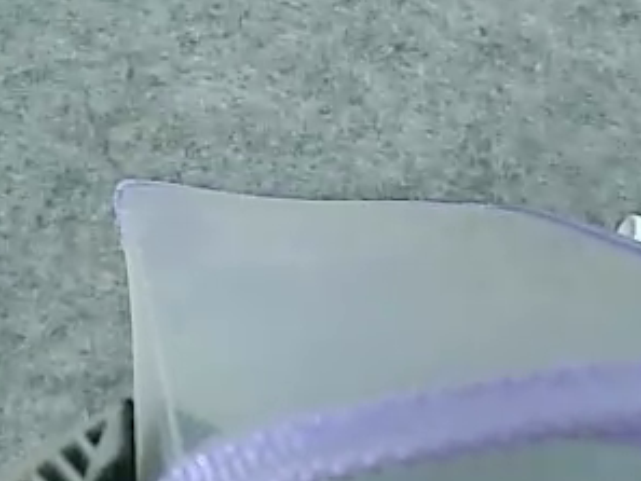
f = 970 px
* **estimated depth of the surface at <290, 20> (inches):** 13
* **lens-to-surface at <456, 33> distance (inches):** 13
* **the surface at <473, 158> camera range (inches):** 13
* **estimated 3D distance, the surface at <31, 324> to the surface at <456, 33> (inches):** 7
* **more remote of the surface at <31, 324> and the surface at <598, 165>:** surface at <598, 165>
